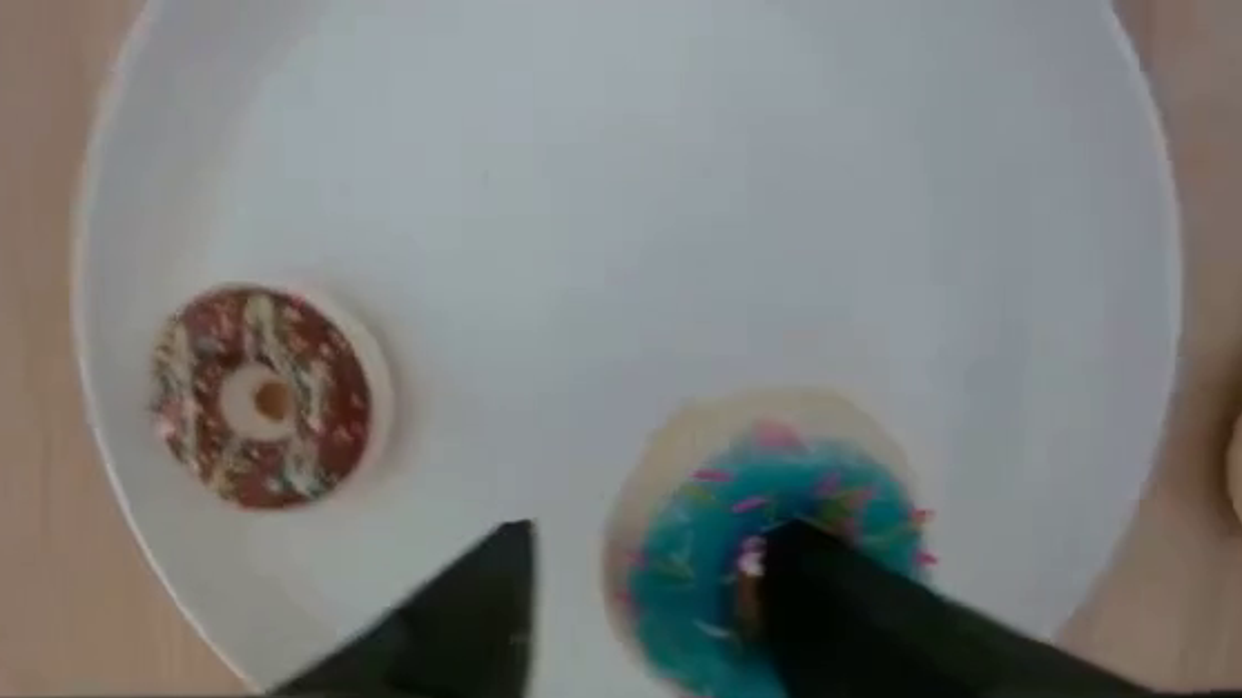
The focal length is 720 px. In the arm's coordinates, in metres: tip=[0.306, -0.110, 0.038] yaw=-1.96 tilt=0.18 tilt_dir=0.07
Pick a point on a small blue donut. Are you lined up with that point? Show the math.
Small blue donut: pixel (761, 567)
Where the gripper would land: (640, 534)
Error right in the picture: about 0.016 m
Error up in the picture: about 0.000 m
Picture right, in the arm's axes = (cos(yaw), sin(yaw)) = (cos(-1.96), sin(-1.96)) = (-0.379, -0.925)
Picture up, in the arm's axes = (-sin(yaw), cos(yaw)) = (0.925, -0.379)
Move = error right * picture right + error up * picture up = 0.016 * (-0.379, -0.925) + 0.000 * (0.925, -0.379) = (-0.006, -0.015) m
Goal = tip + move = (0.306, -0.110) + (-0.006, -0.015) = (0.300, -0.125) m
Length of the move = sqrt((-0.006)^2 + (-0.015)^2) = 0.016 m
Lined up (within 0.02 m)? 0.016 < 0.02, so yes
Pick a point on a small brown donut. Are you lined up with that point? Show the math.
Small brown donut: pixel (266, 400)
Where the gripper would land: (640, 534)
Error right in the picture: about -0.074 m
Error up in the picture: about 0.015 m
Picture right, in the arm's axes = (cos(yaw), sin(yaw)) = (cos(-1.96), sin(-1.96)) = (-0.379, -0.925)
Picture up, in the arm's axes = (-sin(yaw), cos(yaw)) = (0.925, -0.379)
Move = error right * picture right + error up * picture up = -0.074 * (-0.379, -0.925) + 0.015 * (0.925, -0.379) = (0.042, 0.063) m
Goal = tip + move = (0.306, -0.110) + (0.042, 0.063) = (0.348, -0.047) m
Length of the move = sqrt(0.042^2 + 0.063^2) = 0.076 m
Lined up (within 0.02 m)? 0.076 >= 0.02, so no
